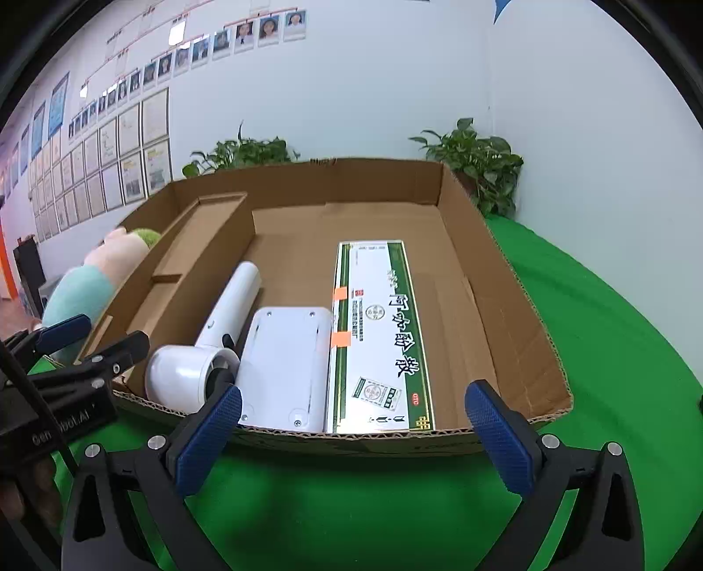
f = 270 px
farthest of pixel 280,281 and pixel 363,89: pixel 363,89
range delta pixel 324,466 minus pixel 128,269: -5.3 centimeters
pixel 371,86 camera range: 89.2 centimeters
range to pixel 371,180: 34.9 centimeters
